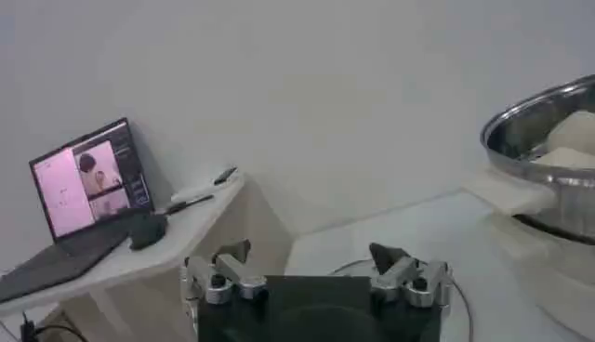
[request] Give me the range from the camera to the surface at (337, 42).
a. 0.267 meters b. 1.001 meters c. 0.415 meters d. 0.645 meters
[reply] d
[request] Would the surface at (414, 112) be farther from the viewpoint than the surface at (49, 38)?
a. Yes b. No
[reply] b
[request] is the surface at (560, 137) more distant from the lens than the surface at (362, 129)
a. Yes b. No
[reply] b
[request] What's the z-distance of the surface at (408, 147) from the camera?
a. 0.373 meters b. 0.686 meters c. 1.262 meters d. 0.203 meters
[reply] b
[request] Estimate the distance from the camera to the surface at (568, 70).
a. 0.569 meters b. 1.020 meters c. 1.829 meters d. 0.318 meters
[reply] a
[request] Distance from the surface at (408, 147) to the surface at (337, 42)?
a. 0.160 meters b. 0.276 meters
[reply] b
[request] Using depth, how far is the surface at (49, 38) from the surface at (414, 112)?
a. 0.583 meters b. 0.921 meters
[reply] b
